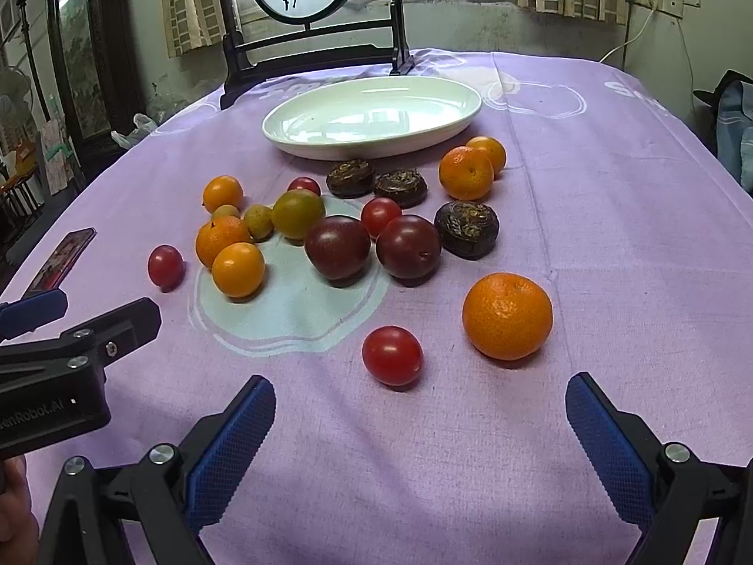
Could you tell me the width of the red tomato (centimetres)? roughly 3.2 centimeters
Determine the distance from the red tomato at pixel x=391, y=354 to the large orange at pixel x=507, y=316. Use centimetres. The distance is about 5.7 centimeters.
